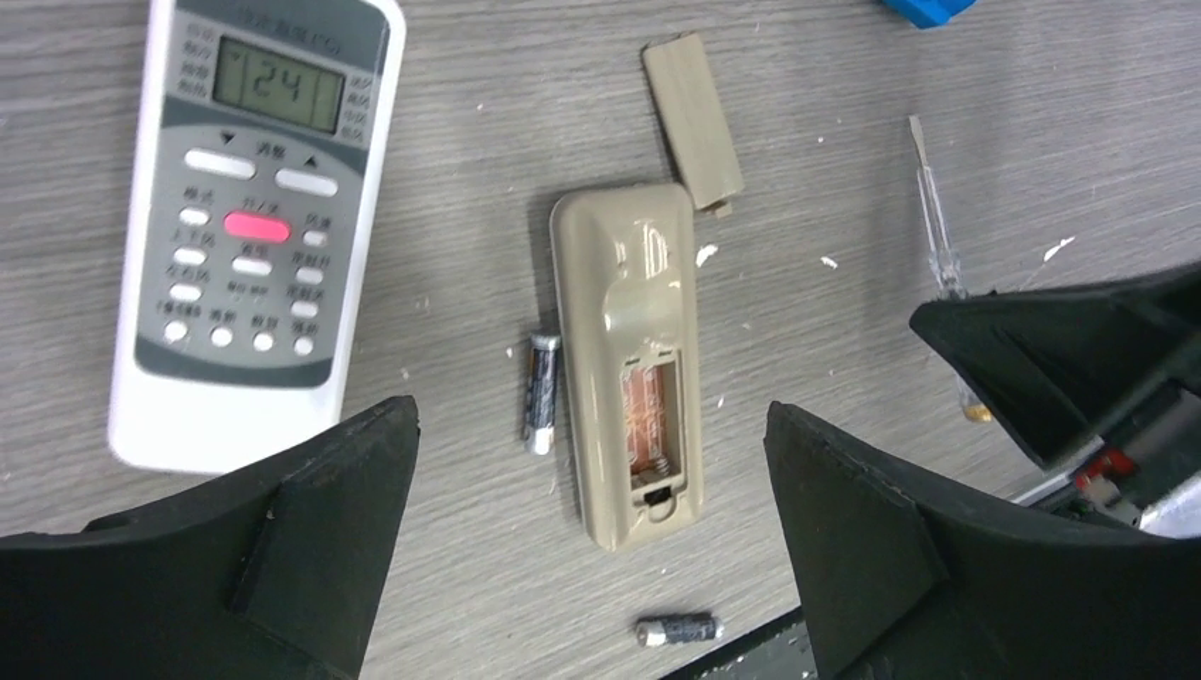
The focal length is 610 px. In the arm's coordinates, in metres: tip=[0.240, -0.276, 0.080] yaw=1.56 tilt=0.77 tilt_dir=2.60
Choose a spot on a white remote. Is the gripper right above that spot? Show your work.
White remote: at (272, 71)
Where the gripper would land: (503, 356)
Error right in the image: about -0.062 m
Error up in the image: about 0.082 m
Image right, in the arm's axes = (cos(yaw), sin(yaw)) = (cos(1.56), sin(1.56)) = (0.011, 1.000)
Image up, in the arm's axes = (-sin(yaw), cos(yaw)) = (-1.000, 0.011)
Move = error right * image right + error up * image up = -0.062 * (0.011, 1.000) + 0.082 * (-1.000, 0.011) = (-0.083, -0.061) m
Goal = tip + move = (0.240, -0.276) + (-0.083, -0.061) = (0.157, -0.337) m
Length of the move = sqrt((-0.083)^2 + (-0.061)^2) = 0.103 m
Lined up (within 0.02 m)? 0.103 >= 0.02, so no
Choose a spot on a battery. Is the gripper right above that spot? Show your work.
Battery: at (544, 343)
Where the gripper would land: (503, 356)
Error right in the image: about 0.011 m
Error up in the image: about 0.006 m
Image right, in the arm's axes = (cos(yaw), sin(yaw)) = (cos(1.56), sin(1.56)) = (0.011, 1.000)
Image up, in the arm's axes = (-sin(yaw), cos(yaw)) = (-1.000, 0.011)
Move = error right * image right + error up * image up = 0.011 * (0.011, 1.000) + 0.006 * (-1.000, 0.011) = (-0.006, 0.011) m
Goal = tip + move = (0.240, -0.276) + (-0.006, 0.011) = (0.234, -0.265) m
Length of the move = sqrt((-0.006)^2 + 0.011^2) = 0.013 m
Lined up (within 0.02 m)? 0.013 < 0.02, so yes
